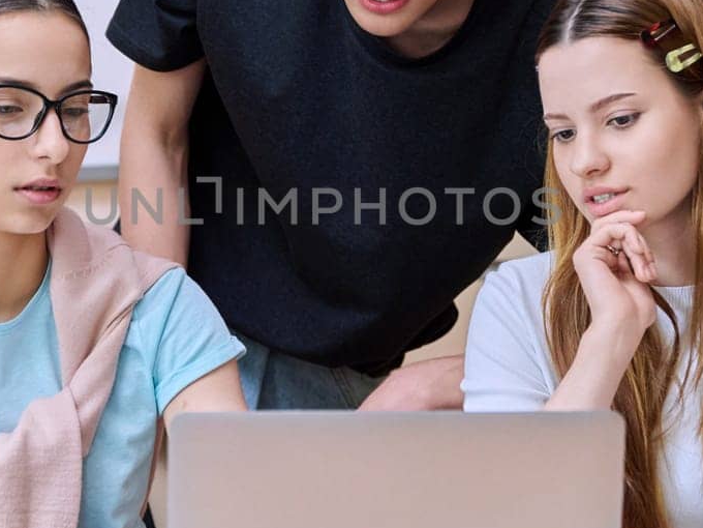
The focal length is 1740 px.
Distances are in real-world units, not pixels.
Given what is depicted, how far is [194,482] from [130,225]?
98 centimetres

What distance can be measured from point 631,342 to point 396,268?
0.50 m

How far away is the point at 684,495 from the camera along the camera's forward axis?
1.67 m

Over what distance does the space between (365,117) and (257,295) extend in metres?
0.29

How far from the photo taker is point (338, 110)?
77.9 inches

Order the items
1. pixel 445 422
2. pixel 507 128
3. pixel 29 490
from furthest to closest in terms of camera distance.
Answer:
pixel 507 128 > pixel 29 490 > pixel 445 422

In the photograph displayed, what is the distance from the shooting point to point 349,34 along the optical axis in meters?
1.95

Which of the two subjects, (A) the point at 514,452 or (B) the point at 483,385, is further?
(B) the point at 483,385

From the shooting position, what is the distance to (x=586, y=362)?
5.16 ft

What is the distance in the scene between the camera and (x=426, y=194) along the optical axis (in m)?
1.99

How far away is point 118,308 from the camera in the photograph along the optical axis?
168cm

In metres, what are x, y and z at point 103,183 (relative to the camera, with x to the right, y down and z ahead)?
(-0.49, -0.16, 3.43)

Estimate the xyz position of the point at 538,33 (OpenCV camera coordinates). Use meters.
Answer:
(0.21, -0.26, 1.95)

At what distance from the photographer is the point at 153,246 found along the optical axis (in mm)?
2034

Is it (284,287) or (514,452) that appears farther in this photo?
(284,287)

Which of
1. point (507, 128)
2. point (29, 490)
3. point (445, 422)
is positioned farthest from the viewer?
point (507, 128)

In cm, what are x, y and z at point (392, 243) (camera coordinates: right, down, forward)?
(5, -2, 200)

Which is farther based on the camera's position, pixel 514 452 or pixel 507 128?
pixel 507 128

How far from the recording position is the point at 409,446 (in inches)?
42.1

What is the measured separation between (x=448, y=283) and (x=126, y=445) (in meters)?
0.55

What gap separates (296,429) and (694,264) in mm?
789

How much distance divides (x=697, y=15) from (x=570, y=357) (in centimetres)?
35

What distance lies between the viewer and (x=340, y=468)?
1.07 m
